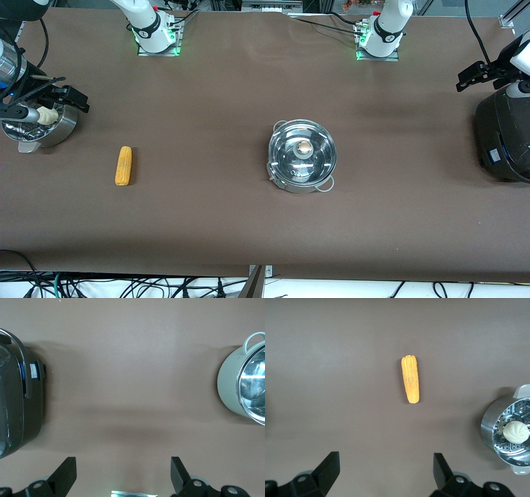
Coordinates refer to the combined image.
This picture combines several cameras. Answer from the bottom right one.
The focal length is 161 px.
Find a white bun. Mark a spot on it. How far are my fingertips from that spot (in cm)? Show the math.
Where the fingertips would meet: at (388, 456), depth ≈ 16.4 cm
White bun: at (515, 431), depth ≈ 54.5 cm
Ahead = object depth − fingertip depth = 54.5 − 16.4 = 38.1 cm
Right of the fingertips ≈ 41.3 cm
Down from the fingertips ≈ 5.5 cm
Straight-line distance = √(ahead² + right² + down²) = √(38.1² + 41.3² + 5.5²) = 56.5 cm
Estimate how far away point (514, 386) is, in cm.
56.3
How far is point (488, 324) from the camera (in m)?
0.527
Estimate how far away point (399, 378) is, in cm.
55.3
